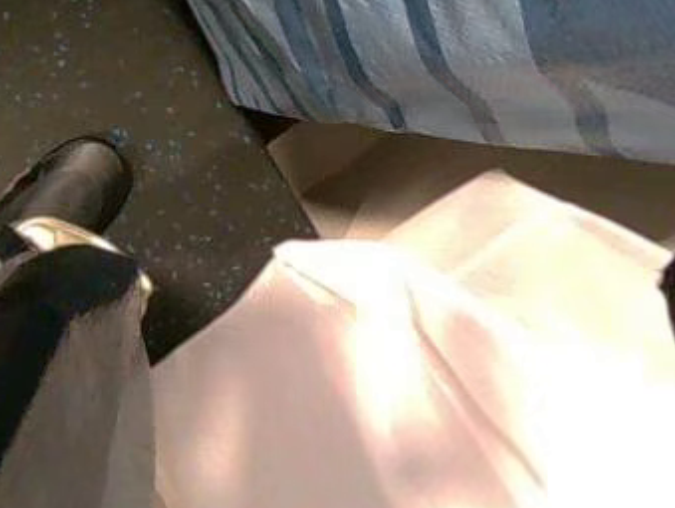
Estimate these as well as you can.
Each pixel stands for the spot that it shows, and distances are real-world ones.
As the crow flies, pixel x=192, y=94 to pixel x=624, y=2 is 451 millimetres.
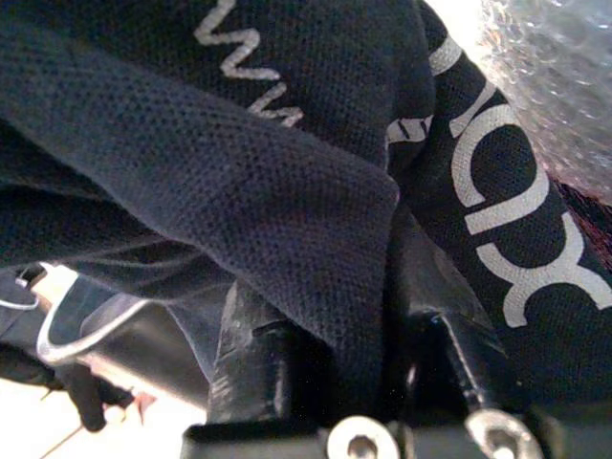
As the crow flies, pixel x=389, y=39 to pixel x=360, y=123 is 17 millimetres.
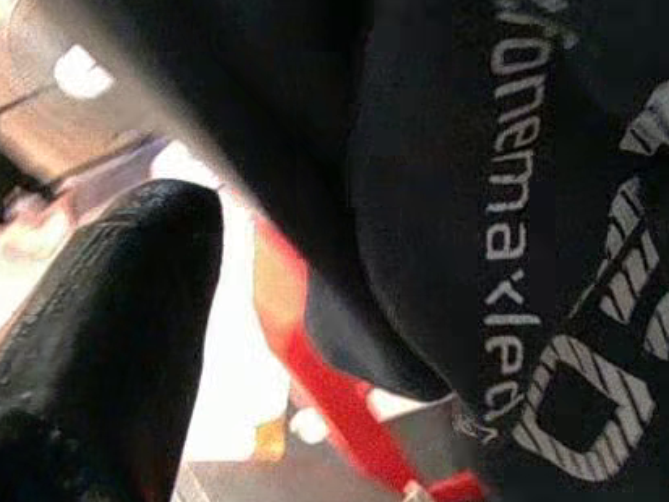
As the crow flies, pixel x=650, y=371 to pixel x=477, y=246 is 56 millimetres.
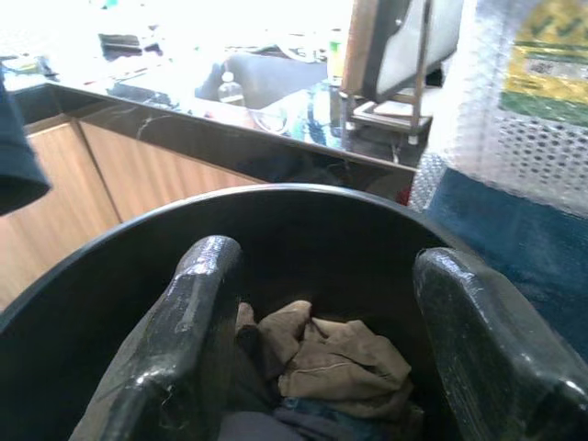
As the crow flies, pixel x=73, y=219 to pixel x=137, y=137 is 524 millimetres.
